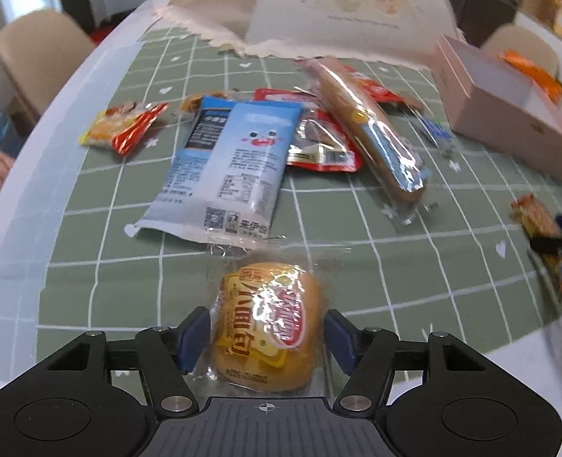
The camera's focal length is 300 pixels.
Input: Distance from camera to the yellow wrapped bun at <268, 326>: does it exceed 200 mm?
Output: no
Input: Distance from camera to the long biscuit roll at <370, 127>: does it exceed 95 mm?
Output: yes
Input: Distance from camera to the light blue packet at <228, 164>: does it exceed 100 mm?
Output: yes
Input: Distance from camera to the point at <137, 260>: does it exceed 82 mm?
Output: yes
